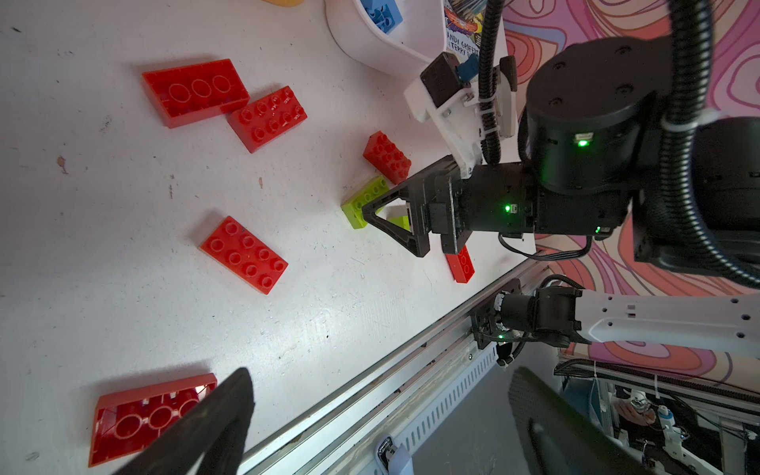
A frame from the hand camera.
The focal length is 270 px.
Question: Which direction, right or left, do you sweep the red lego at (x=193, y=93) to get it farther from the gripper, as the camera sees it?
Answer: Left.

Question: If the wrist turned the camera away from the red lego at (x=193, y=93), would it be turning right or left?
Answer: Right.

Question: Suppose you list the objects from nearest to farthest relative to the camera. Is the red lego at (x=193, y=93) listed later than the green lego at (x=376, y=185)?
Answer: No.

